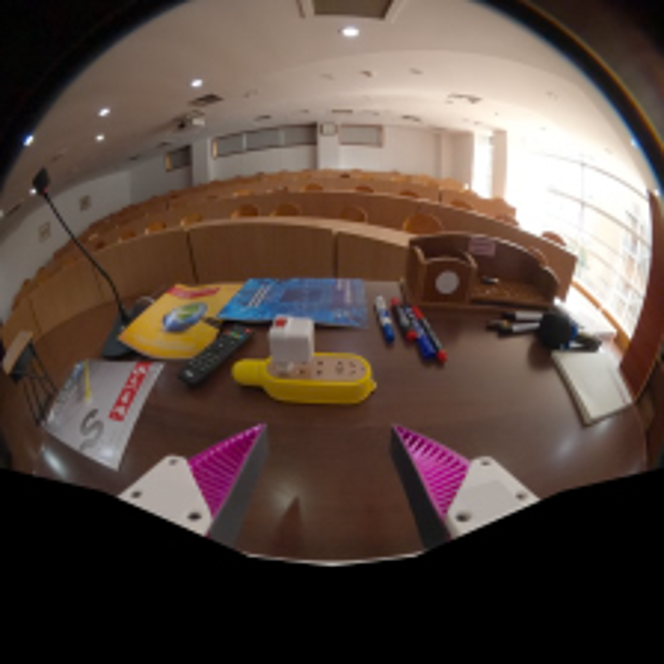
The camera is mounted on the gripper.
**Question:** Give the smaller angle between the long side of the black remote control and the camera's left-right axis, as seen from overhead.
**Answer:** 66 degrees.

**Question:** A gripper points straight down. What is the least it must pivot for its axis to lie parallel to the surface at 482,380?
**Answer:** 90 degrees.

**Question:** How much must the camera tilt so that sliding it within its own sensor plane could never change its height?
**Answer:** 54 degrees.

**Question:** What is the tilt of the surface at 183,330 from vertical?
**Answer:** 88 degrees.

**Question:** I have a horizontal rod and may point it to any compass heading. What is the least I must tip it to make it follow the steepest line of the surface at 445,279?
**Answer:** 87 degrees.

